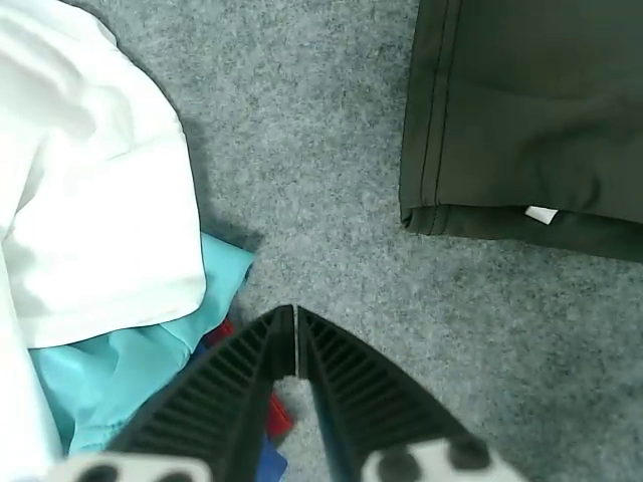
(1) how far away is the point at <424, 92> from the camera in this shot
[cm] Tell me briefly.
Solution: The distance between the lens and the point at <424, 92> is 22.6 cm.
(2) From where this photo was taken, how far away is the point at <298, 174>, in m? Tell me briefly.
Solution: The point at <298, 174> is at a depth of 0.242 m.
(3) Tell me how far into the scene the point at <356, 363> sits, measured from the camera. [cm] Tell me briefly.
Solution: Relative to the camera, the point at <356, 363> sits at a depth of 10.7 cm.
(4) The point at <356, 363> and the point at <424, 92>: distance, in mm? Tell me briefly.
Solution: The 3D distance between the point at <356, 363> and the point at <424, 92> comes to 163 mm.
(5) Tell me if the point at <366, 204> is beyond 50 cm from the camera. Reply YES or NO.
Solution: NO
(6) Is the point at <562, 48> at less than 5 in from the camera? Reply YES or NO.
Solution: NO
